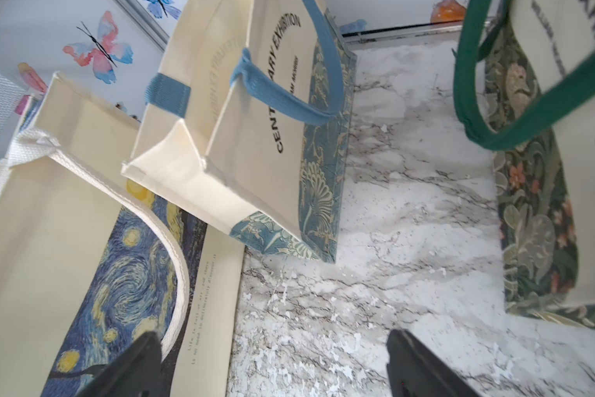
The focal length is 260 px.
### Please find the distance between the bag at column 54, row 250 and the gripper's fingertips. A rough figure will do.
~21cm.

